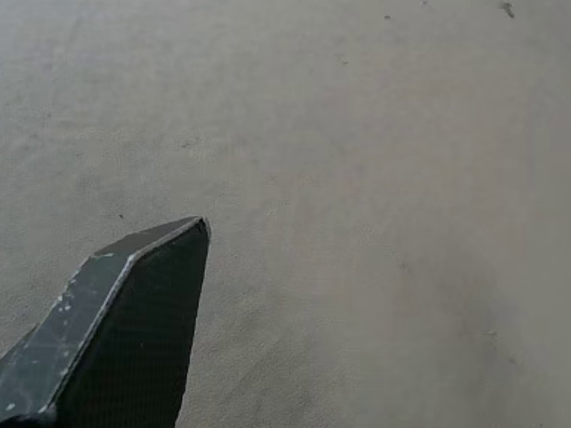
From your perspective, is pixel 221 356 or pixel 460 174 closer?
pixel 221 356

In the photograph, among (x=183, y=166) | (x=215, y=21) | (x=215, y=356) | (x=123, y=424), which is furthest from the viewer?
(x=215, y=21)

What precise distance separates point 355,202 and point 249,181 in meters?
0.026

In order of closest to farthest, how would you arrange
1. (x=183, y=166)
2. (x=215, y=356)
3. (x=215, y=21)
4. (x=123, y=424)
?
(x=123, y=424) < (x=215, y=356) < (x=183, y=166) < (x=215, y=21)

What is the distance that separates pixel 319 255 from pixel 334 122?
43 millimetres

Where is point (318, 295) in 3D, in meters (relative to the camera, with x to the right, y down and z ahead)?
(0.007, 0.018, 0.130)

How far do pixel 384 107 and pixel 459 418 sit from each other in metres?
0.089

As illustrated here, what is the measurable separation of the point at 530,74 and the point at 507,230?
7.0 cm

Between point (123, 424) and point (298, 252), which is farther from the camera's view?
point (298, 252)

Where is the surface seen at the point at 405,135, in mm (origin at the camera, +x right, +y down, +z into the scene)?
(34, -22, 162)

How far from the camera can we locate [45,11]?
0.166m

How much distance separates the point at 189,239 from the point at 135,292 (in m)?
0.021

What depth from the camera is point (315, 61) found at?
0.568 ft

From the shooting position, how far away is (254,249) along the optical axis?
0.439ft

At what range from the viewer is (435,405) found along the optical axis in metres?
0.119

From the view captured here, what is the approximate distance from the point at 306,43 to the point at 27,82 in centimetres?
7.7

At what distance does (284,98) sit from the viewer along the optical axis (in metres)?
0.163

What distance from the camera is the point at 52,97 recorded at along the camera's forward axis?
0.149 meters

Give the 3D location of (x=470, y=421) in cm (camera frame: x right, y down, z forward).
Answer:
(3.8, 4.3, 11.8)

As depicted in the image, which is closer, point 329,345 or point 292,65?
point 329,345

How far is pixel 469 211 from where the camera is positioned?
150 millimetres

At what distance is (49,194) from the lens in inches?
5.24

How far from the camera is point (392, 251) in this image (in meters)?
0.139
